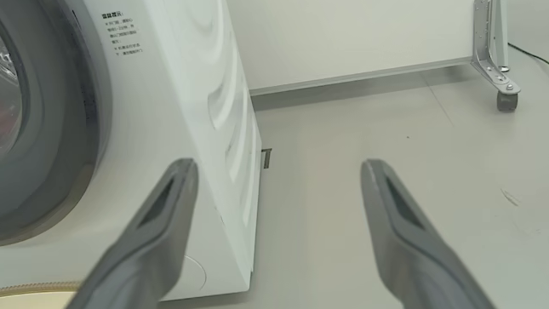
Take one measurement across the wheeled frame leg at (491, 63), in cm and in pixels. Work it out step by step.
True span ~ 26.3 cm
Edges: (473, 8), (507, 111)
Apparent span = sqrt((507 - 473)**2 + (111 - 8)**2) = 108 px
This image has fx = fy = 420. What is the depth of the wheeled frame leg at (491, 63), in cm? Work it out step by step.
Distance = focal length * true span / apparent span = 420 * 26.3 / 108 = 102.3 cm
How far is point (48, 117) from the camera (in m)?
0.457
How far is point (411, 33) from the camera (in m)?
1.038
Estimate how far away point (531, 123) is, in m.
0.928
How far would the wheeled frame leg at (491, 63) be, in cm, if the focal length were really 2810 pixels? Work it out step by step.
Distance = focal length * true span / apparent span = 2810 * 26.3 / 108 = 684.3 cm
